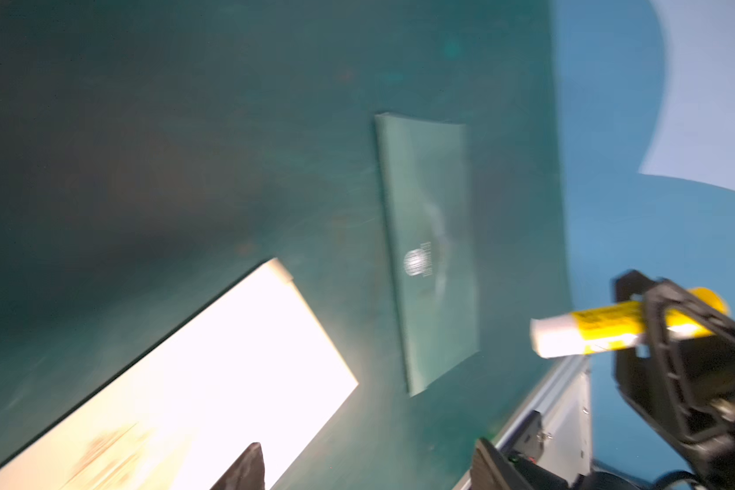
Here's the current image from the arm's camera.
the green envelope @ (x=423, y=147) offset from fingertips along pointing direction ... 20.7 cm
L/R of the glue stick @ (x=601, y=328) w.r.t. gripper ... right
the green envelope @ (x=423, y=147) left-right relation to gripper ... right
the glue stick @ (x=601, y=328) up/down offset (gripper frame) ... down: 2.2 cm
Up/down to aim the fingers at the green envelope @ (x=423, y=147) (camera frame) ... up
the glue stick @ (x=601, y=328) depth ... 18.0 cm
